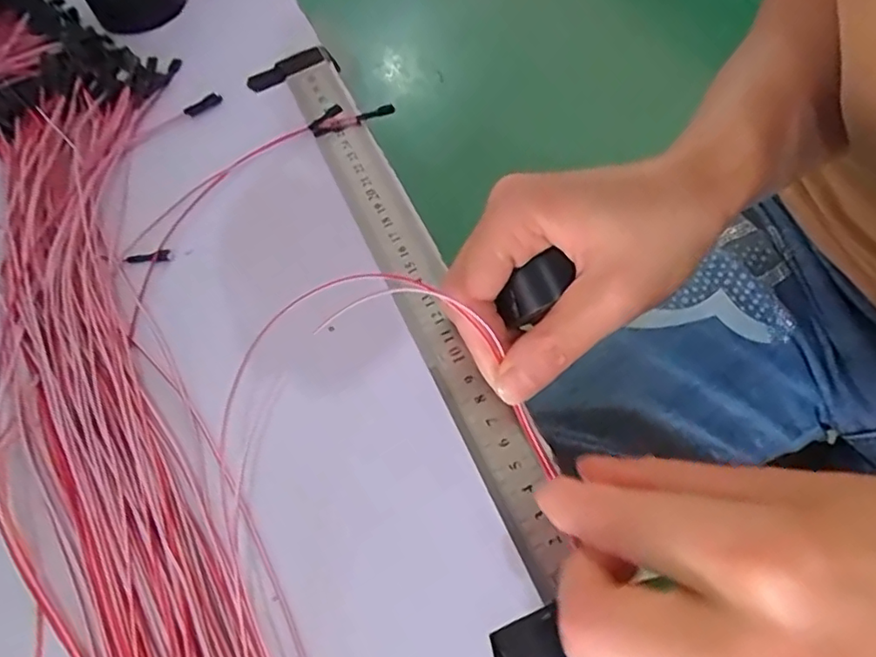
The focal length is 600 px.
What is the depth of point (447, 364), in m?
0.267
